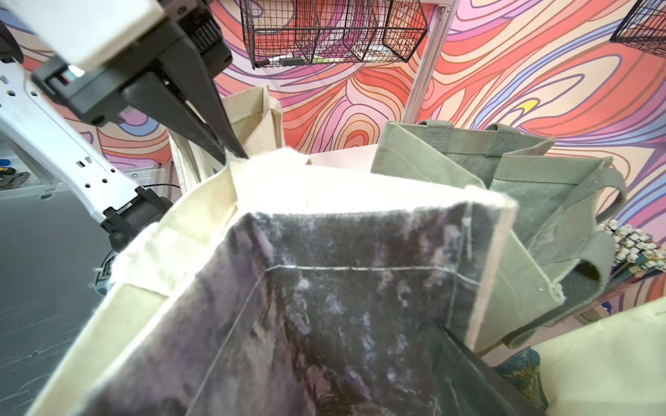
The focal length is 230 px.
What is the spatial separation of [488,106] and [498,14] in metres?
0.190

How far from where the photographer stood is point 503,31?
0.547 m

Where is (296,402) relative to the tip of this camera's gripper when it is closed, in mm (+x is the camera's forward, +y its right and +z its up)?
(45, -16, -59)

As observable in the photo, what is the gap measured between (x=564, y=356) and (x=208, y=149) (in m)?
0.417

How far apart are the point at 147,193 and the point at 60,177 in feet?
0.304

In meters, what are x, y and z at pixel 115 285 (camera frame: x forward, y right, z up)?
(0.102, -0.090, -0.032)

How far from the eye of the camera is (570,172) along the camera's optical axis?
278 mm

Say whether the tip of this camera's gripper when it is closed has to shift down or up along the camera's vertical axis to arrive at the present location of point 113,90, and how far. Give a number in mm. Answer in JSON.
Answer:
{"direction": "up", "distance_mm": 111}

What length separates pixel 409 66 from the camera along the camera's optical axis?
722 mm

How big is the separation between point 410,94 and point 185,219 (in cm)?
83.6

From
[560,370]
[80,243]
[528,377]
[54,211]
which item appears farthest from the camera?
[54,211]

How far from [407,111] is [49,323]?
0.985 m

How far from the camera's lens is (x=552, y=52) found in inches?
18.86

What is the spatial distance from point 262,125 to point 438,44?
2.409 feet

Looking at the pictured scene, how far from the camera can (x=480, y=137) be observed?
314mm

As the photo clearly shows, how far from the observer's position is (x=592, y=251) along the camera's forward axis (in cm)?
15.3

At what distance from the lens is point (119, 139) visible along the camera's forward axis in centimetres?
57.0

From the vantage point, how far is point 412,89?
776 mm

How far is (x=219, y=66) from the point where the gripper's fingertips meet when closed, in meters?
0.187

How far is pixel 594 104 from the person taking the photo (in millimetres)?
438

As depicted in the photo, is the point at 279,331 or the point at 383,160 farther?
the point at 383,160

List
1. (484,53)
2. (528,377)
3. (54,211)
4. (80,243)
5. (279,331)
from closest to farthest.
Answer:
(279,331) < (528,377) < (80,243) < (54,211) < (484,53)

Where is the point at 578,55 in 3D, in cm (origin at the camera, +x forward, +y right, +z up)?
(44.6, 49.1, 27.2)

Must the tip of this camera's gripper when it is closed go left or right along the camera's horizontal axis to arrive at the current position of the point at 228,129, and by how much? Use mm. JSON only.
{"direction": "left", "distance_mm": 63}

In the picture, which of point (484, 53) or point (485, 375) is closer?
point (485, 375)

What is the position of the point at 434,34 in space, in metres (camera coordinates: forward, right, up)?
(0.669, 0.324, 0.465)

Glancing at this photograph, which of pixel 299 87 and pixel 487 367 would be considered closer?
pixel 487 367
